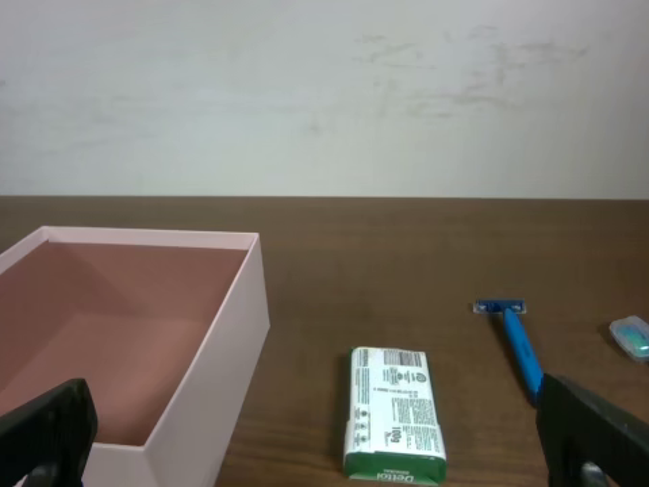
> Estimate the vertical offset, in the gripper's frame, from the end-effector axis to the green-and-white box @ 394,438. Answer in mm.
Shift 133 millimeters down.
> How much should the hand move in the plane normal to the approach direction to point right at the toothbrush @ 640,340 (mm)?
Go 253 millimeters right and 133 millimeters down.
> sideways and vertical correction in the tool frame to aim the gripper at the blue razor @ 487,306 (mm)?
Go 159 millimeters right and 141 millimeters down.
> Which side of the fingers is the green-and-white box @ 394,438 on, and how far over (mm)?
Best guess: 50 millimeters right.
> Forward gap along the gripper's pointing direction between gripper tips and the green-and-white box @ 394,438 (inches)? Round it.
4 inches in the pointing direction.
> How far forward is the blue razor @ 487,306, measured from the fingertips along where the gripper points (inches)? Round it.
Looks like 10 inches.
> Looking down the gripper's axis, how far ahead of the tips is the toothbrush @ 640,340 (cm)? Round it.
Roughly 20 centimeters.
